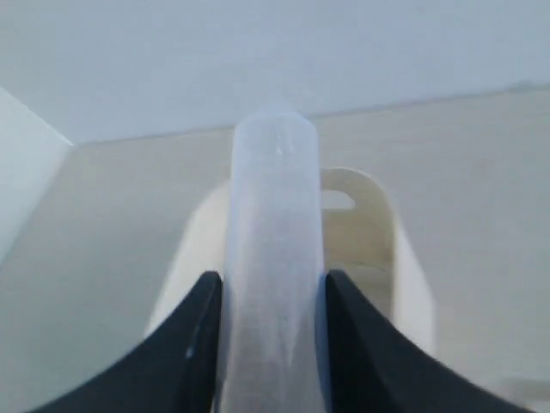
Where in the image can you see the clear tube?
(273,198)

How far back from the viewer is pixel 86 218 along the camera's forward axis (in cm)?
72.0

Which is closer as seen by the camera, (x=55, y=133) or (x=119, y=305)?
(x=119, y=305)

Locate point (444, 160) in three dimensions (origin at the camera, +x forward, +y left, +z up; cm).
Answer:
(44.1, -17.7, 2.8)

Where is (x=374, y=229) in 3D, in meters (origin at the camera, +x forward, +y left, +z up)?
(0.364, -0.086, -0.036)

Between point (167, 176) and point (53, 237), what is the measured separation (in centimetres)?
24.1

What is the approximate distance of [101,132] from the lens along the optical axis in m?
0.823

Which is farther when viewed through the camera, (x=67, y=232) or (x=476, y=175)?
(x=67, y=232)

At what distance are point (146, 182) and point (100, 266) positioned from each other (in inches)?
5.82

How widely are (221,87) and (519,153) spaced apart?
0.377m

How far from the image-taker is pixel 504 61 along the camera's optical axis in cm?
42.7

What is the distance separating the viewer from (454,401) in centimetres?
6.3

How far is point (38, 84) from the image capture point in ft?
2.429

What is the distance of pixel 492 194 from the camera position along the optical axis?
39.6 cm

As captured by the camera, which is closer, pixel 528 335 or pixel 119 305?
pixel 528 335

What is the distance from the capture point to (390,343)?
0.081 m

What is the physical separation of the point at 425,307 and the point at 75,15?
1.778 ft

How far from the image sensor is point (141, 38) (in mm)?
556
